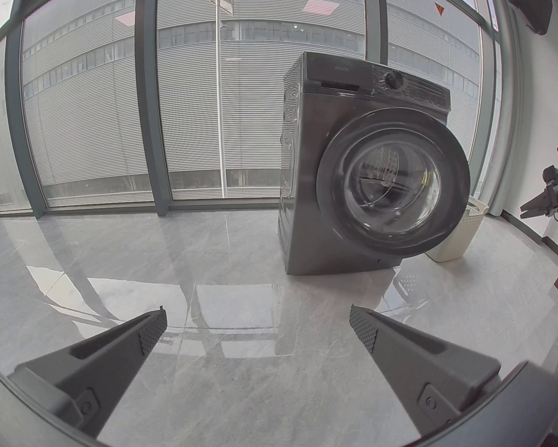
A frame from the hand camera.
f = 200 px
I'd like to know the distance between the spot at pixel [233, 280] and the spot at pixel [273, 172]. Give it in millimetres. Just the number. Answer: 846
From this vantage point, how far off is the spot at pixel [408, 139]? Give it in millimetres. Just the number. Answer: 588
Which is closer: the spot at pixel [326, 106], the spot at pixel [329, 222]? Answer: spot at pixel [326, 106]
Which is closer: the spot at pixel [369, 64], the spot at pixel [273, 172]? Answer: spot at pixel [369, 64]
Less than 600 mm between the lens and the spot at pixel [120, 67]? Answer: no
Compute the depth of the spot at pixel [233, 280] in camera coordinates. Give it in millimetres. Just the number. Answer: 808
